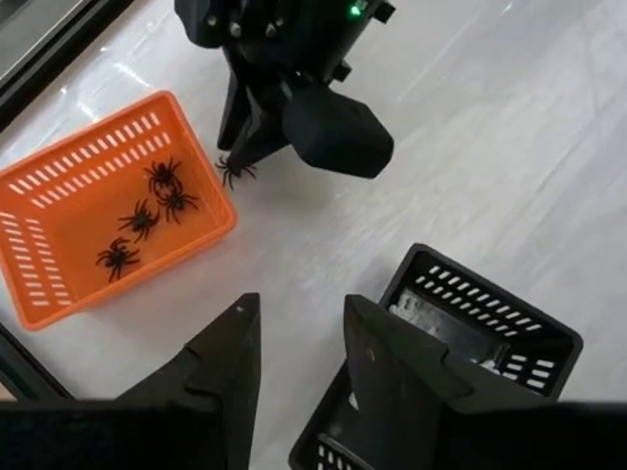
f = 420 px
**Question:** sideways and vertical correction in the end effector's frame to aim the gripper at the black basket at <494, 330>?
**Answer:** Right 148 mm / down 103 mm

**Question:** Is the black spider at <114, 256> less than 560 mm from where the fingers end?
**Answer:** Yes

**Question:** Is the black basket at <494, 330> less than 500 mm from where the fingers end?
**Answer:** Yes

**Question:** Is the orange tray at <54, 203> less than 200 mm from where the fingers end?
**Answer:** No

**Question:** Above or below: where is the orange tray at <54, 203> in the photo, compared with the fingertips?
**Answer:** Above

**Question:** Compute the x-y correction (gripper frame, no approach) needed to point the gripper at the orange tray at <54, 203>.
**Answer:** Left 177 mm / down 31 mm

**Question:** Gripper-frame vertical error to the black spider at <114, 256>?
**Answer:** Down 68 mm

